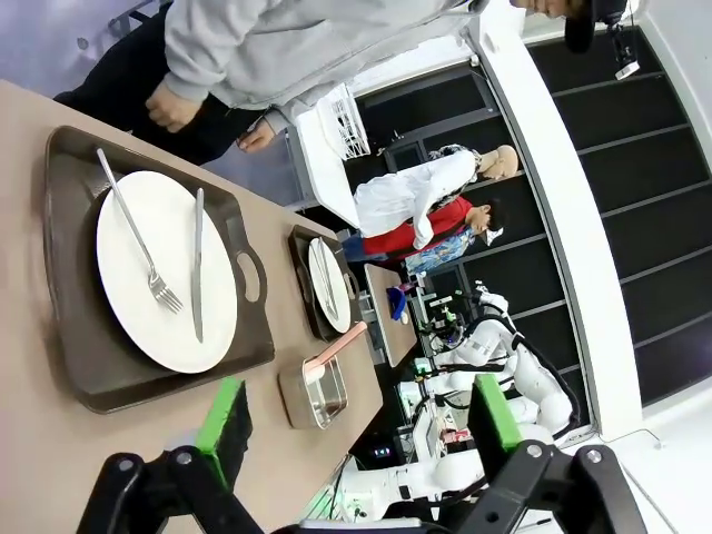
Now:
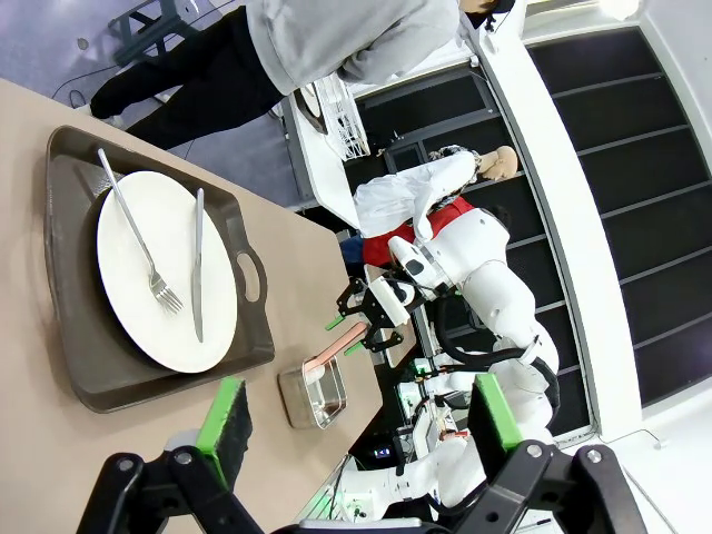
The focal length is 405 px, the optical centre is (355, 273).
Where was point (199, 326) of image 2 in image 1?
[199, 326]
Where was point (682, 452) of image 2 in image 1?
[682, 451]
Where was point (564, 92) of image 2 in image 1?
[565, 91]
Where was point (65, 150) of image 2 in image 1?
[64, 150]
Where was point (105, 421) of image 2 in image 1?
[105, 421]
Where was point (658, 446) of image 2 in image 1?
[658, 446]
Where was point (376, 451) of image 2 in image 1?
[376, 450]
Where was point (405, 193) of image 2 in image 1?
[405, 192]
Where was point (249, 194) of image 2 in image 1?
[249, 193]
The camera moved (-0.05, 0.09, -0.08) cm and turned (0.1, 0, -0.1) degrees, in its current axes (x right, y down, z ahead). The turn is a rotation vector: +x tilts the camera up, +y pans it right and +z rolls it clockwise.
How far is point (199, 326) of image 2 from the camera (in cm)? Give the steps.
Match in image 1: (199, 326)
Lens distortion: too large to triangulate
Depth ≈ 48.5 cm
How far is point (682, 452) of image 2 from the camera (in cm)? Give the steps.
Match in image 1: (682, 451)
Lens distortion: too large to triangulate
Depth ≈ 257.8 cm
